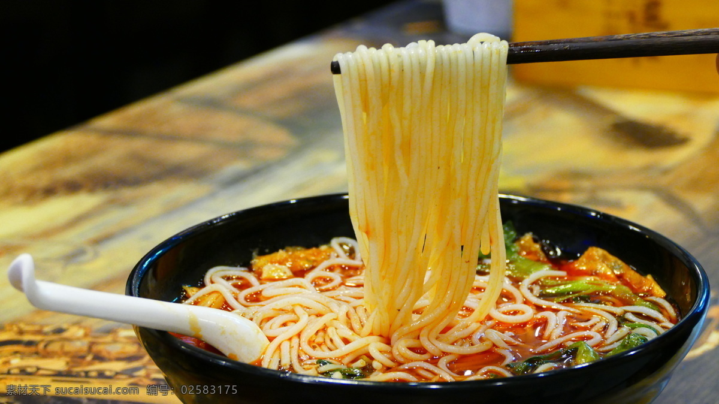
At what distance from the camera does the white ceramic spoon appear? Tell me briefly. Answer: Around 359 mm.
